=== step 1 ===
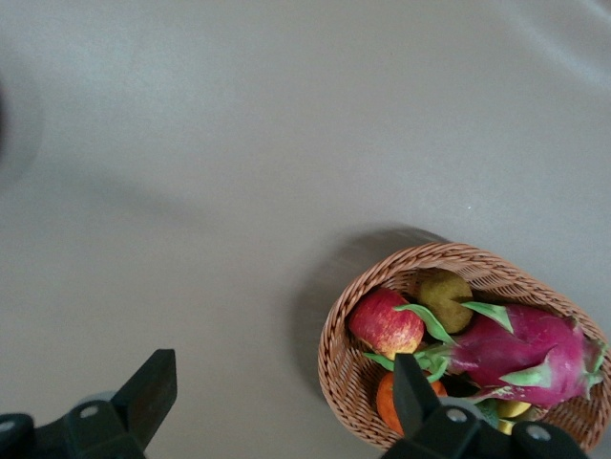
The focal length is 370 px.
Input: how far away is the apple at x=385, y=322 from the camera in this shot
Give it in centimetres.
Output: Around 35.1 cm.
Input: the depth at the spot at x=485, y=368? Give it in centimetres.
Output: Around 35.9 cm.
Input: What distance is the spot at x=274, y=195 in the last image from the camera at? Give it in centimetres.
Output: Around 40.5 cm.
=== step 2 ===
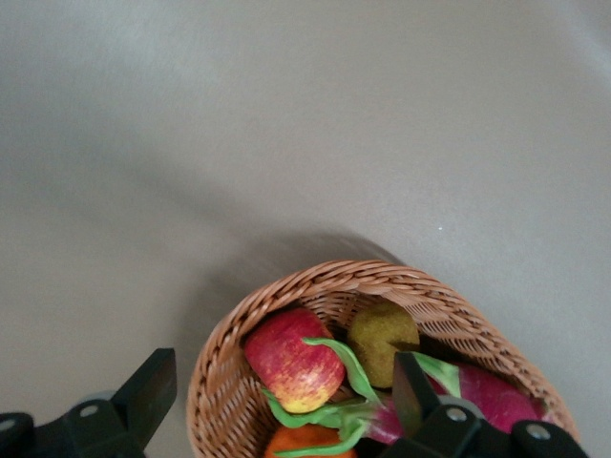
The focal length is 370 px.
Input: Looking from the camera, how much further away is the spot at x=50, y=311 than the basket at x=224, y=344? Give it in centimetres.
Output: Around 5.6 cm.
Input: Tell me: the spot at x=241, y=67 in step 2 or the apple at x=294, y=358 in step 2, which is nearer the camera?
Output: The apple at x=294, y=358 in step 2.
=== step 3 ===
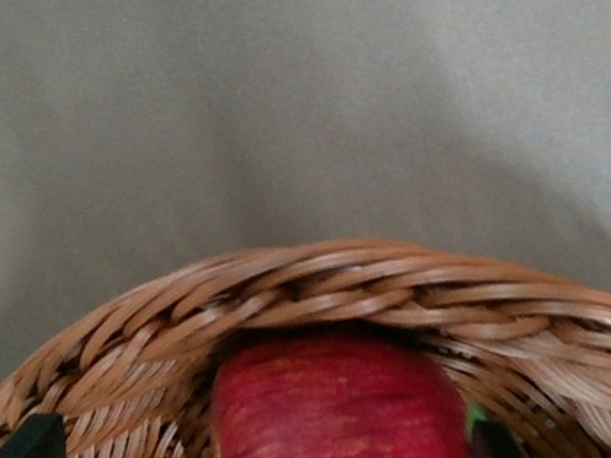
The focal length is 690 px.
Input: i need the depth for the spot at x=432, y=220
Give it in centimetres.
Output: Around 20.4 cm.
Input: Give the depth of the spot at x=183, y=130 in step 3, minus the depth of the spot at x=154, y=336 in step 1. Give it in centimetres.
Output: -22.2 cm.
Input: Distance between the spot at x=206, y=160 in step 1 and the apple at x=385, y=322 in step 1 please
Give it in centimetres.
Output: Around 24.8 cm.
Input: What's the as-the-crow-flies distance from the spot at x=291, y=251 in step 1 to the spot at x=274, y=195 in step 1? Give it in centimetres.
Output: Around 6.6 cm.
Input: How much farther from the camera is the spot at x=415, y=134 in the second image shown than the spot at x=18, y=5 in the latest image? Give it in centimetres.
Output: 10.0 cm.
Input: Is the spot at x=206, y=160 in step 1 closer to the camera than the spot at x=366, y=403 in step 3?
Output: No.
